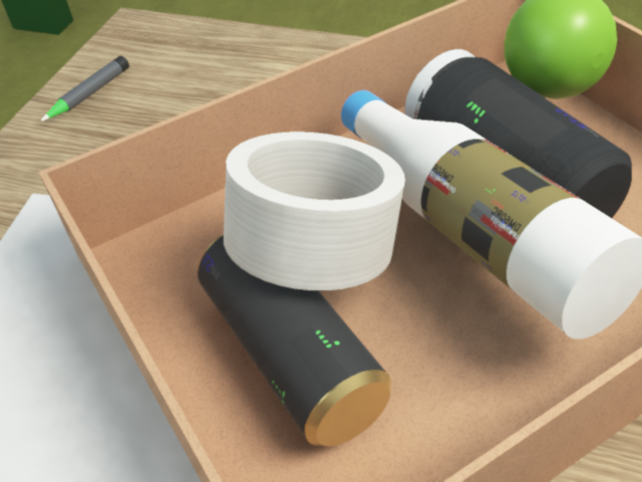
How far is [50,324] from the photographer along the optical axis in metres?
0.47

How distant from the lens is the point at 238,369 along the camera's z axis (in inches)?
17.04

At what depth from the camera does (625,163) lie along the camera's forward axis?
437 millimetres

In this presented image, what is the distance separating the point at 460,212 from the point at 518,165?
4.1cm

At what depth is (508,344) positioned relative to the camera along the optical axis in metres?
0.43

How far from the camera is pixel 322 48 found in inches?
26.30

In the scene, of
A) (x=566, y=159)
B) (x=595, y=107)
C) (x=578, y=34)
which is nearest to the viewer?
(x=566, y=159)

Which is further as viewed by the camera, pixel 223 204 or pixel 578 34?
pixel 223 204

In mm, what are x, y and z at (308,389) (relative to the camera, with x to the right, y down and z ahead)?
(-6, 73, 365)

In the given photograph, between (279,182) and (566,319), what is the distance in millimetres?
186

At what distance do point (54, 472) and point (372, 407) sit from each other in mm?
175

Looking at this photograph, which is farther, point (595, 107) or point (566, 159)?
point (595, 107)

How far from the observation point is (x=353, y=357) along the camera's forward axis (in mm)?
371

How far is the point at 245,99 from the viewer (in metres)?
0.50

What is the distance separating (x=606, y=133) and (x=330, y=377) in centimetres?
31.9

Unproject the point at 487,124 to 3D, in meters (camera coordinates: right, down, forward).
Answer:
(0.105, -0.074, 0.467)

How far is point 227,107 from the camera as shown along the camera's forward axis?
49.9 cm
